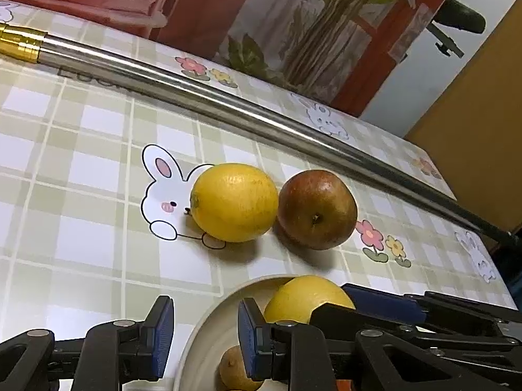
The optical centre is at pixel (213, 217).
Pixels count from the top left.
pos of the lemon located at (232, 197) relative to cam, x right, y up, z backward, in cm
(1.9, 1.0, -25.0)

